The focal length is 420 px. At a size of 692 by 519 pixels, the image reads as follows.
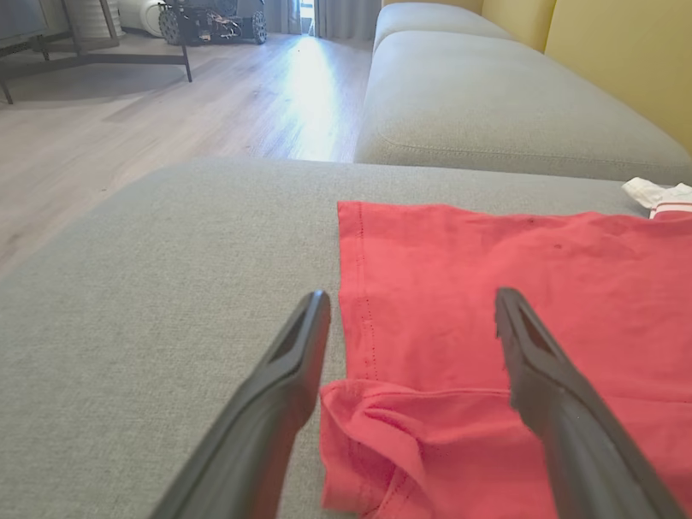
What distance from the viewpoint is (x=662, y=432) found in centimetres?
16.3

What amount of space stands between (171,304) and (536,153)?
0.541 meters

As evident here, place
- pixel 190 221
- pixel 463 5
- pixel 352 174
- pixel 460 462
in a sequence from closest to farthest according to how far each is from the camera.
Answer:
1. pixel 460 462
2. pixel 190 221
3. pixel 352 174
4. pixel 463 5

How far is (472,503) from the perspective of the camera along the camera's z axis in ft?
0.542

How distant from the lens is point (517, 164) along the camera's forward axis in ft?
1.965

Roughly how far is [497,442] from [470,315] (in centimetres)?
7.7

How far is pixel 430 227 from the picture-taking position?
1.006 ft

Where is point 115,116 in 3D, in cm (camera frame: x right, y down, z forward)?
(-86.0, -53.8, 170.2)

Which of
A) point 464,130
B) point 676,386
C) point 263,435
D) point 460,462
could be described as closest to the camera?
point 263,435

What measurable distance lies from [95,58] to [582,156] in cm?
238.9

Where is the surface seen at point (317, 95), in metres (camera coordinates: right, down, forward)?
(-0.131, -0.795, 2.071)

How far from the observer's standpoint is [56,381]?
233 mm

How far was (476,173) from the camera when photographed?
17.14 inches

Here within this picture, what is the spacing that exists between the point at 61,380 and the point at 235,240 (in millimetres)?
139

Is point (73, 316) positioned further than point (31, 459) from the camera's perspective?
Yes

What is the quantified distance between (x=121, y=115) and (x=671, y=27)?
1.789 metres

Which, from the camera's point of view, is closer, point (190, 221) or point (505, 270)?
point (505, 270)

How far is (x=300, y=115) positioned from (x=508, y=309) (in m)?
1.822

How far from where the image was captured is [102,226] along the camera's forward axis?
371 mm

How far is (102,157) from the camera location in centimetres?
138.2

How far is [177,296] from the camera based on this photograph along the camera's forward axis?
0.279 m

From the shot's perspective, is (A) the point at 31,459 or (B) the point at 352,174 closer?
(A) the point at 31,459

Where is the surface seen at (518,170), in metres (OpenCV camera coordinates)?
(0.260, -0.136, 0.605)
